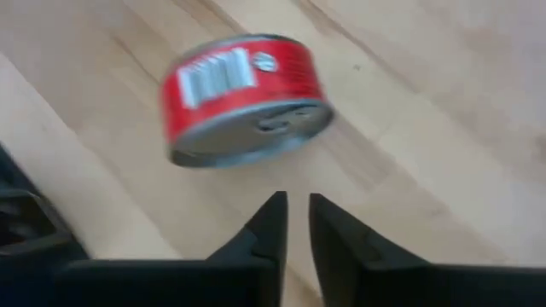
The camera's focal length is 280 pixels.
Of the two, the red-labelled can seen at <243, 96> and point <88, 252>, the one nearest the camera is the red-labelled can seen at <243, 96>.
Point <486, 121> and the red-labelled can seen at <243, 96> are 16.8 cm apart.
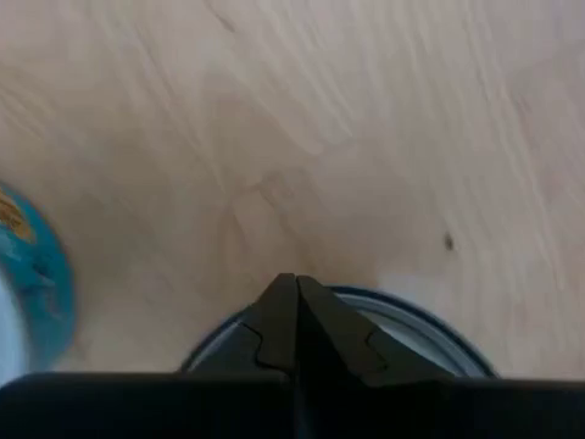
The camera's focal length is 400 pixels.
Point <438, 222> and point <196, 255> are 8.0 cm apart.
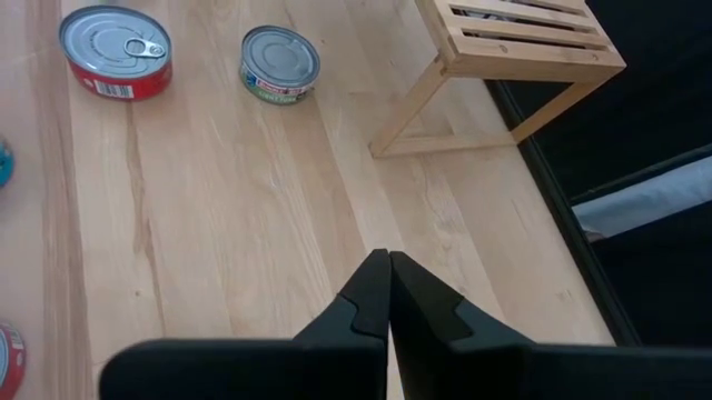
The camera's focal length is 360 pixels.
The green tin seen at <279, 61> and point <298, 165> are 11.5 cm apart.
